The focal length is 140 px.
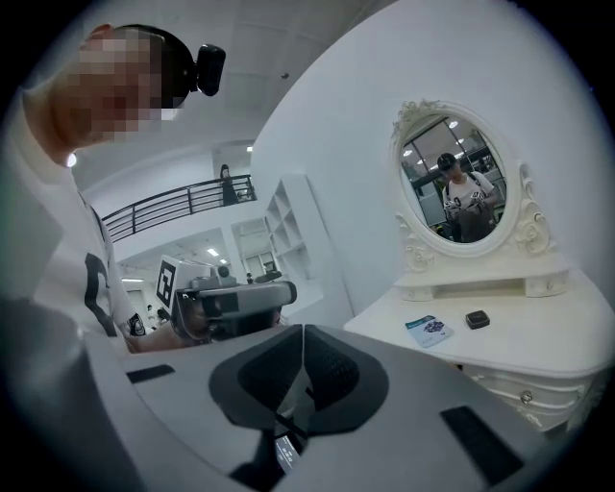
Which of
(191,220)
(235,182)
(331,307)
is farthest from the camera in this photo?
(235,182)

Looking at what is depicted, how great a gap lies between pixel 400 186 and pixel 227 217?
3167mm

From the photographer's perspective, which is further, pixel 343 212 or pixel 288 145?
pixel 288 145

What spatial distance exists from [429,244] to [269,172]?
237.4 cm

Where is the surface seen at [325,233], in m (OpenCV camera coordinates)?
(0.187, -0.164, 1.300)

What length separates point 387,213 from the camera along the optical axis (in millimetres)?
748

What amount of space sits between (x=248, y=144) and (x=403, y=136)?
4.300 metres

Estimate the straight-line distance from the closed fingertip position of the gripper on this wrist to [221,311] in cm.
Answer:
8.2

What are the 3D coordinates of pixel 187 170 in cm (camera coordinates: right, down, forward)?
(-298.7, -209.2, 283.8)

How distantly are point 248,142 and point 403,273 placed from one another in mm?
4544

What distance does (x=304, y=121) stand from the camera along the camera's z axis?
3.593 ft

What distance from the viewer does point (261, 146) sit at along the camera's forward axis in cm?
221.6

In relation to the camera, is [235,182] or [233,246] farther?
[235,182]

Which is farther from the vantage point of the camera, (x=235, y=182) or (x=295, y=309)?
(x=235, y=182)

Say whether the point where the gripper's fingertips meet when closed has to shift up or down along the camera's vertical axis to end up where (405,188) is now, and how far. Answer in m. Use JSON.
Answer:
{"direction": "up", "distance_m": 0.369}

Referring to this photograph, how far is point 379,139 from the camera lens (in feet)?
2.028

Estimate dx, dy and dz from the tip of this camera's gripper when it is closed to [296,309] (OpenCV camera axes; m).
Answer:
(-0.058, 0.402, 0.994)

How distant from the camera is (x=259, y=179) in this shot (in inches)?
107.12

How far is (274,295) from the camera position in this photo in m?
0.132

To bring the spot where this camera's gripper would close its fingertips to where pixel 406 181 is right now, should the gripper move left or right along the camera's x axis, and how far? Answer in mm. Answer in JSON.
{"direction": "right", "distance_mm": 511}

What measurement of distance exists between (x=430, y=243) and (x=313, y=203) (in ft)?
3.309

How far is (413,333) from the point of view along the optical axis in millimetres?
378

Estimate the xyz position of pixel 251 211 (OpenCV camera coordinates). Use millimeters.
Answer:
(-1214, -918, 3136)

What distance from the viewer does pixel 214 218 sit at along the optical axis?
277.6cm

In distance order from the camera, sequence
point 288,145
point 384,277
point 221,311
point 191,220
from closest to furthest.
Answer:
point 221,311 < point 384,277 < point 288,145 < point 191,220

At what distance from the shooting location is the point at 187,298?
13.9 centimetres

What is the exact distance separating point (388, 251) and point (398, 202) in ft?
1.002
